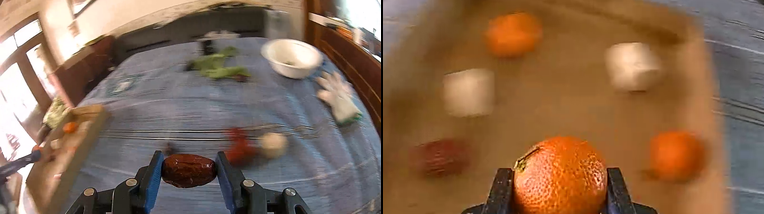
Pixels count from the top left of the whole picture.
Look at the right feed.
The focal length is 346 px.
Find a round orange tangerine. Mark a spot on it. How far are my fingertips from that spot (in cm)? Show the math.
Where the fingertips would meet: pixel (558, 178), depth: about 13.1 cm
Round orange tangerine: pixel (560, 187), depth: about 10.0 cm
Forward = object depth - fingertip depth = 10.0 - 13.1 = -3.1 cm
Right of the fingertips: about 0.1 cm
Down from the fingertips: about -0.5 cm
Total distance = sqrt(forward^2 + right^2 + down^2) = sqrt((-3.1)^2 + 0.1^2 + (-0.5)^2) = 3.1 cm
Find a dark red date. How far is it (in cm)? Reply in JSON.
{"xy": [440, 157], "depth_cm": 17.6}
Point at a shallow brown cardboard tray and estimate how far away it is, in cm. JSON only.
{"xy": [706, 69], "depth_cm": 23.8}
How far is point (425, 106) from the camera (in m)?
0.212
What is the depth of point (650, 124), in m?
0.239
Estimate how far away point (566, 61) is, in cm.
26.3
